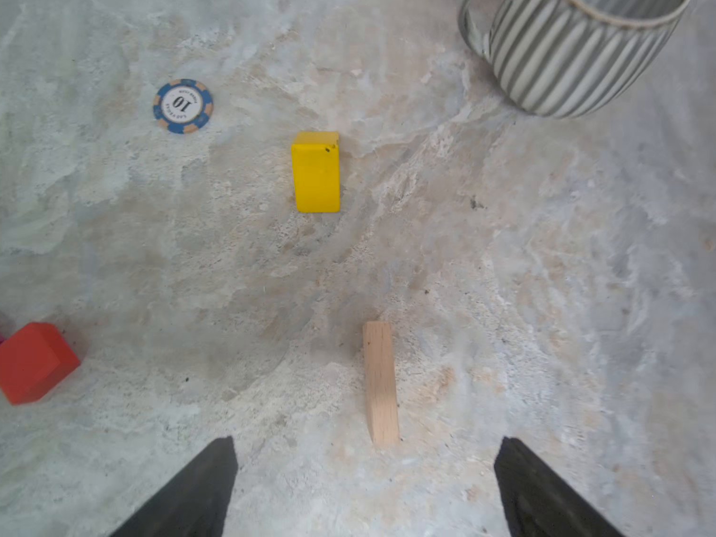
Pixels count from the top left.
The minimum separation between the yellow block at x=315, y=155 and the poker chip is 0.071 m.
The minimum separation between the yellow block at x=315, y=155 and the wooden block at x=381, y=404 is 0.076 m.
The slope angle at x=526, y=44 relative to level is 83 degrees.
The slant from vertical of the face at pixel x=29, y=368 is 89 degrees.
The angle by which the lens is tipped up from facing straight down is 13 degrees.
